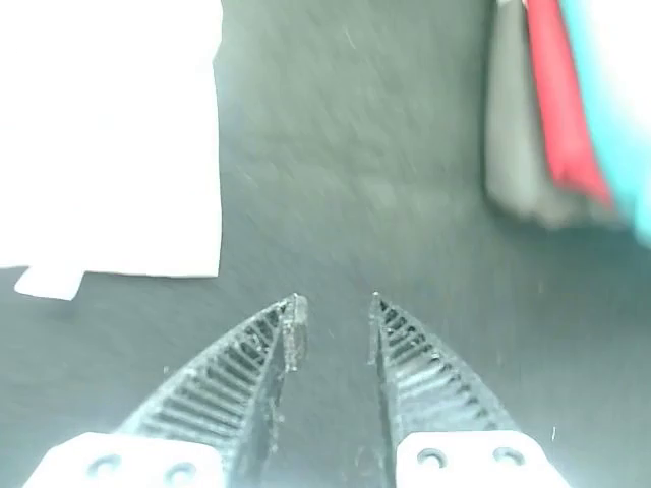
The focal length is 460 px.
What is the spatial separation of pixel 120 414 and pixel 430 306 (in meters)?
0.145

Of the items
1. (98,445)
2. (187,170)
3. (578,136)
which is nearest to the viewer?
(98,445)

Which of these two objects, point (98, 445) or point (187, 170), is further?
point (187, 170)

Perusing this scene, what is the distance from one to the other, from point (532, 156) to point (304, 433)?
0.155 metres

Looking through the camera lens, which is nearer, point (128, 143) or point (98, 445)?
point (98, 445)

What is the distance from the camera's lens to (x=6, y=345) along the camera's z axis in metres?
0.199

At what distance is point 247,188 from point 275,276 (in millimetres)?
42

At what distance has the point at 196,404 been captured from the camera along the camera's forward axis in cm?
8.9

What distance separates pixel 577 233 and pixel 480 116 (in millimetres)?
72

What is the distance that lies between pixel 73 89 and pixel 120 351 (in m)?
0.118

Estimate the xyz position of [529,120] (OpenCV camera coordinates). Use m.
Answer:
(0.081, -0.052, 0.194)

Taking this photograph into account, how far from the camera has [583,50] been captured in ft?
0.525

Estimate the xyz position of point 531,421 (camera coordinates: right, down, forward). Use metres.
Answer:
(0.089, 0.081, 0.211)

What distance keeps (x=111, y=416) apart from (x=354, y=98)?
0.179 meters

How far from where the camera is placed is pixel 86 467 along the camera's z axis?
0.071 meters

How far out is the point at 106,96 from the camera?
206 mm

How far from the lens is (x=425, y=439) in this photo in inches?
3.06

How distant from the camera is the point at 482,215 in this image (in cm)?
21.6

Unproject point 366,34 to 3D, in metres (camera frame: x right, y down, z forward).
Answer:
(0.014, -0.099, 0.217)

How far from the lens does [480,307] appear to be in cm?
21.3

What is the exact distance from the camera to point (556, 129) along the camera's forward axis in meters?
0.173

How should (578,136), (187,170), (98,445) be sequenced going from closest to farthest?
(98,445) < (578,136) < (187,170)
